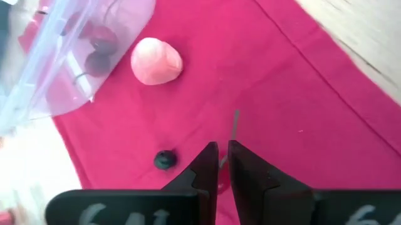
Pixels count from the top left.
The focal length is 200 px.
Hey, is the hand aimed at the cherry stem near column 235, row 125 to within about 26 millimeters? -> yes
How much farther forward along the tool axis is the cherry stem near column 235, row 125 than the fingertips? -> 0.018 meters from the fingertips.
